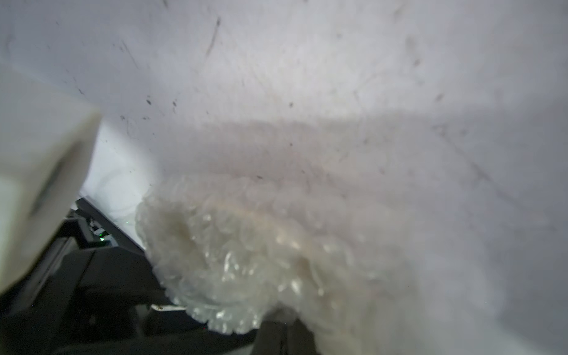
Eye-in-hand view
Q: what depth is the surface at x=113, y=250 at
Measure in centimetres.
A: The depth is 9.1 cm.
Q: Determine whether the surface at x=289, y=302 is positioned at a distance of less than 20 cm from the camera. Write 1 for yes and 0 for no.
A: 1
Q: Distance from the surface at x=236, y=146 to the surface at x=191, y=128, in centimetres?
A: Roughly 2.5 cm.
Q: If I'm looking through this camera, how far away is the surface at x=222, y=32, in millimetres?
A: About 64 mm.
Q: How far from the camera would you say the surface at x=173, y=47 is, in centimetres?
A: Maybe 7.6 cm.
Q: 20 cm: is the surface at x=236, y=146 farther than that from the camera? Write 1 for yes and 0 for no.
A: 0
